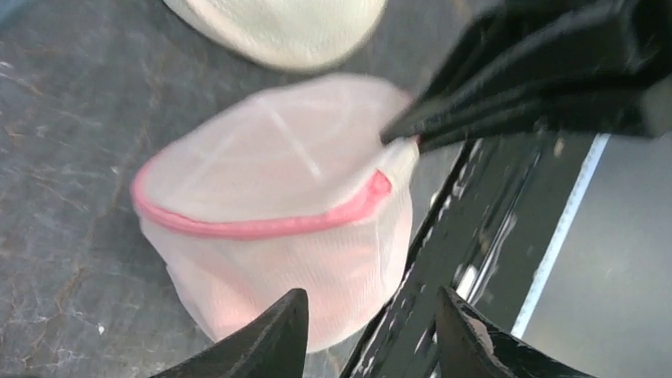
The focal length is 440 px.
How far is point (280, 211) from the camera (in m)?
0.19
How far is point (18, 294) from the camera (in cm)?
26.5
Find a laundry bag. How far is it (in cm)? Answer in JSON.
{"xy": [273, 196], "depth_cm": 19.6}
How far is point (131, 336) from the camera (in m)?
0.28
